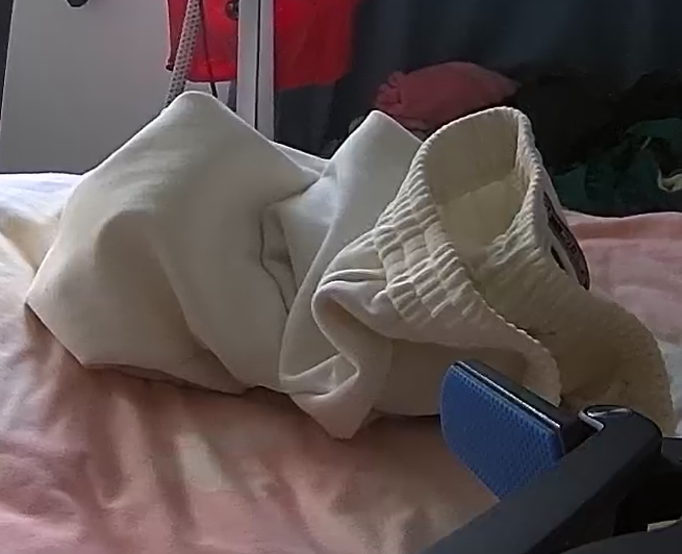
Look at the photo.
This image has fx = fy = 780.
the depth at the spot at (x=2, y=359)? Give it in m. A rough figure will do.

0.43 m.

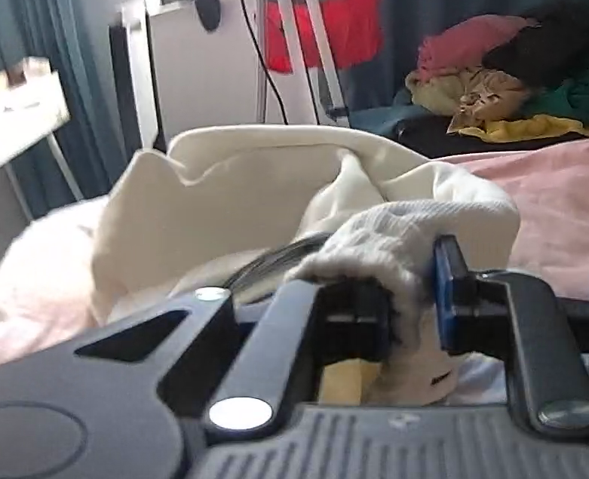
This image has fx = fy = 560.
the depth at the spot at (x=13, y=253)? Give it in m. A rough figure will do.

0.78 m.

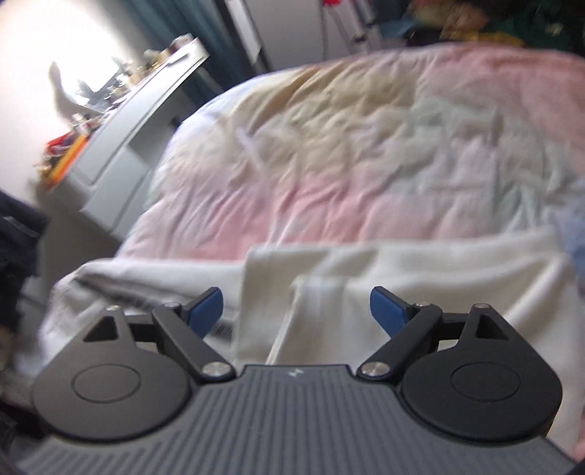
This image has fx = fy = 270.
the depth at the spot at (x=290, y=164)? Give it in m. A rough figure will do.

0.35 m.

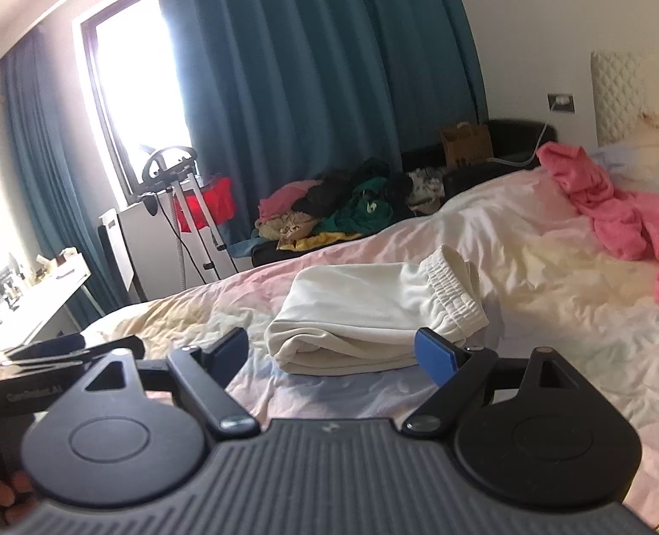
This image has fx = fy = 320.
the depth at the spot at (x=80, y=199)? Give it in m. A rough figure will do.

1.58 m.

